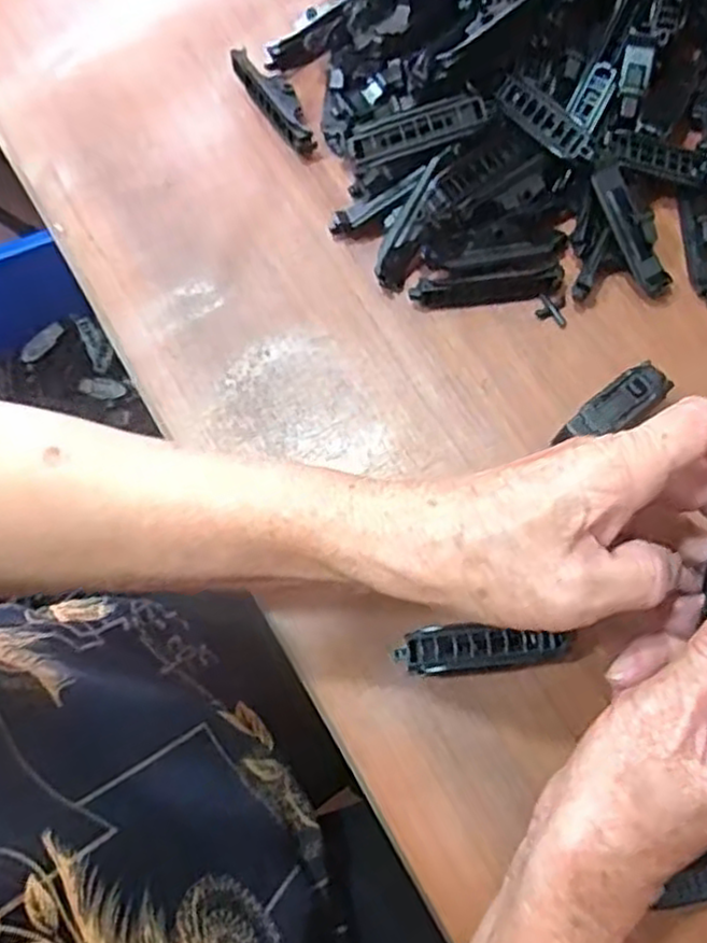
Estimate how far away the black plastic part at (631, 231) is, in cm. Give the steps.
Opposite edges: (603, 163), (661, 296)
Actual size ≈ 7.8 cm
Size in pixels = √((661 − 603)² + (296 − 163)²) = 145 px
Focal length ≈ 750 px
Distance from the camera = focal length × actual size ÷ size in pixels = 750 × 7.8 ÷ 145 = 40.3 cm
